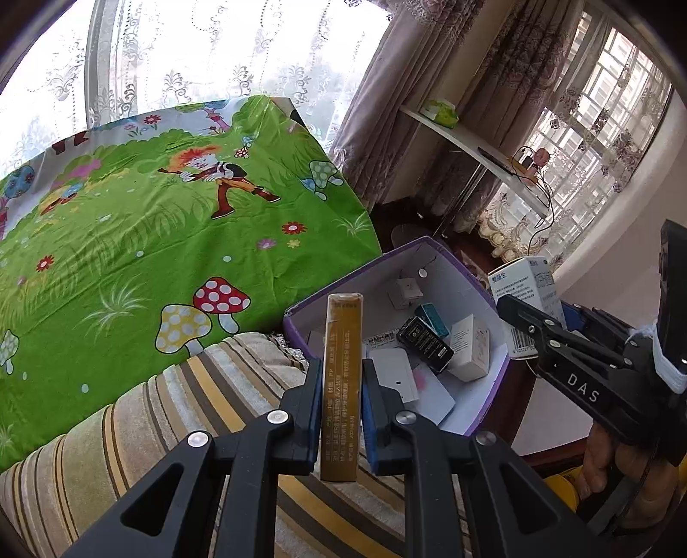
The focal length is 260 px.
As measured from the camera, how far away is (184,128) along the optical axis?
0.45 m

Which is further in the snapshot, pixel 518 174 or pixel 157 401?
pixel 518 174

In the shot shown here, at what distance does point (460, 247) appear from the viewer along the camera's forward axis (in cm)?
172.8

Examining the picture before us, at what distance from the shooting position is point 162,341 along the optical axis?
0.726 feet

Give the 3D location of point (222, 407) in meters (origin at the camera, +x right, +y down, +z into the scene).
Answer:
(-0.075, 0.071, 0.148)

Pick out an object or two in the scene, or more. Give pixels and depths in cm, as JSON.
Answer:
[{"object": "gold carton", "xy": [341, 378], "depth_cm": 9.9}, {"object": "striped cushion", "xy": [180, 412], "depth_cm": 13.8}, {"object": "bed", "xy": [128, 240], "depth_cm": 26.7}, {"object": "purple box", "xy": [296, 315], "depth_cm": 29.4}]

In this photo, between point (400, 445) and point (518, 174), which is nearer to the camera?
point (400, 445)

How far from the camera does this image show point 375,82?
70.3cm

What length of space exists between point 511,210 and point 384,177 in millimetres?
851

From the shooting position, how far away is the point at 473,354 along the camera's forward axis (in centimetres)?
36.2

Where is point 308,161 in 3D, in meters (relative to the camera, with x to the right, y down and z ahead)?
(-0.052, -0.234, 0.414)

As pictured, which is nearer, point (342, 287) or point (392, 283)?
point (342, 287)

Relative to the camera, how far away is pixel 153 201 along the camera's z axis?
12.57 inches

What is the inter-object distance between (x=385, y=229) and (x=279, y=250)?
4.034 feet

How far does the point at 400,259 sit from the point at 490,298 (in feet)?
0.57

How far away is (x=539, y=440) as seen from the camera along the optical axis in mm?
714

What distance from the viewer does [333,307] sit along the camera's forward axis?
0.11 m

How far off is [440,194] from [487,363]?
1446 mm
